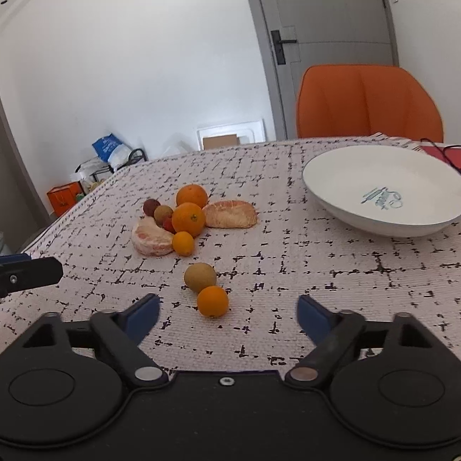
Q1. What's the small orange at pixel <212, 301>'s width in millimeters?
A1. Probably around 24 millimeters.

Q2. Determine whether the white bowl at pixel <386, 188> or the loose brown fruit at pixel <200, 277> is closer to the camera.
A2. Pretty sure it's the loose brown fruit.

